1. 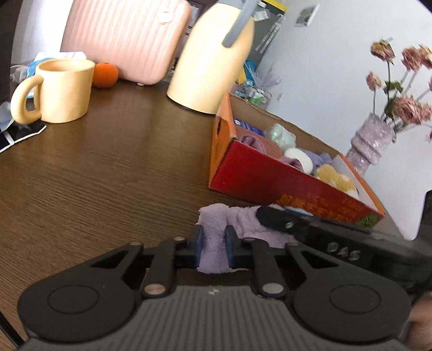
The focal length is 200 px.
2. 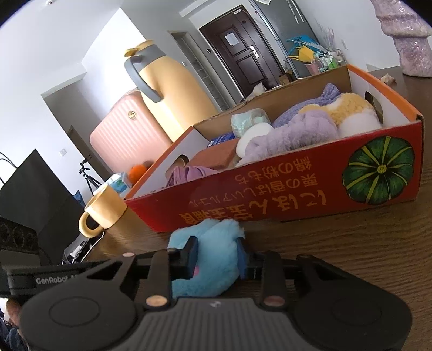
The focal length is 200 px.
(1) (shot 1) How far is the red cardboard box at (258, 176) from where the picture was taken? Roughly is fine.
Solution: 223 mm
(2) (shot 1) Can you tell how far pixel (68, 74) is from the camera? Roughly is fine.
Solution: 178 mm
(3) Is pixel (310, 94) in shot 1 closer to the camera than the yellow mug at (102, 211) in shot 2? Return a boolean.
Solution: false
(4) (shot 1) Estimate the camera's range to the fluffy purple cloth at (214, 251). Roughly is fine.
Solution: 135 mm
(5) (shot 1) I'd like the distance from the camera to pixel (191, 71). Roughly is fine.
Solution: 372 mm
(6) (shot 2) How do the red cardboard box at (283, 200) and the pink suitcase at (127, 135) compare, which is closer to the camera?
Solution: the red cardboard box
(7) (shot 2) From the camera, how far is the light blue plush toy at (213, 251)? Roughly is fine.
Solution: 143 mm
